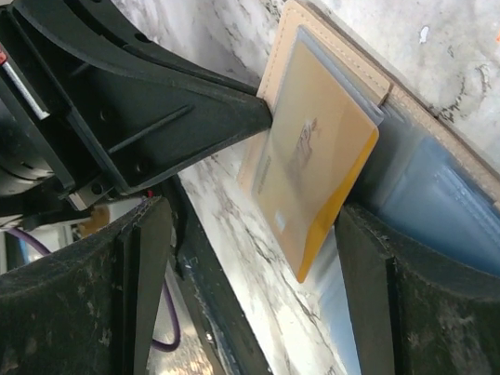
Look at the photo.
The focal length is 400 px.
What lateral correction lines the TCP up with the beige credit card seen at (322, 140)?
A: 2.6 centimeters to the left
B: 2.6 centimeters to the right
B
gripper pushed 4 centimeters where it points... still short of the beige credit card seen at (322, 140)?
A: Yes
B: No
B
